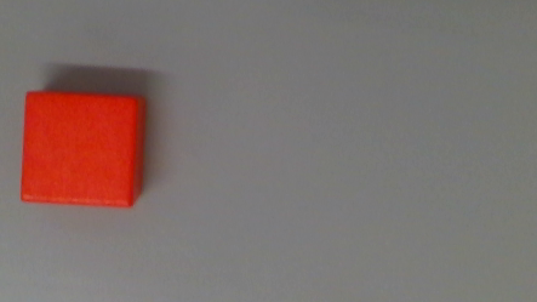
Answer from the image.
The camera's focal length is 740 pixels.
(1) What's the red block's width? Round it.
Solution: approximately 5 centimetres
